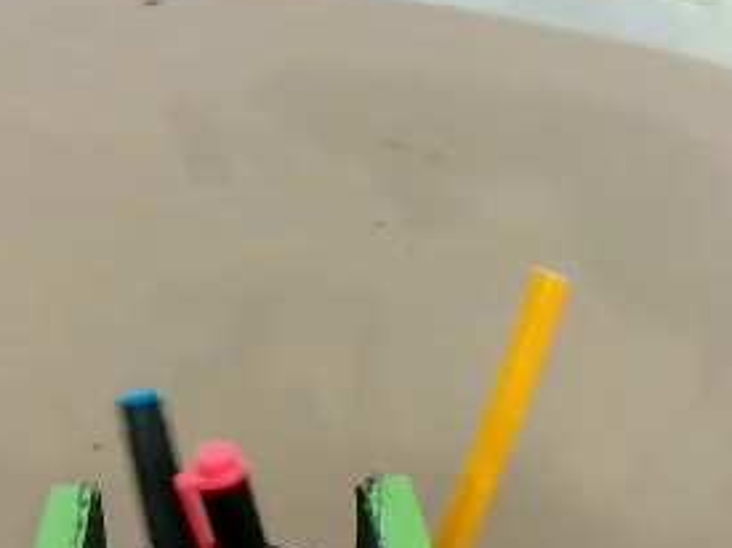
Say the depth of the spot at x=728, y=541. No need to be exact. Say it as you would aloud.
three hundred forty-six millimetres
Say the depth of the spot at x=105, y=262. No need to be exact. Say it as you would aloud.
four hundred seven millimetres
Say the depth of the spot at x=552, y=126. No need to be exact. Say it as you would aloud.
five hundred seventy-seven millimetres
Say the depth of the spot at x=690, y=387. No need to be exact. Say it as you would aloud.
four hundred eleven millimetres
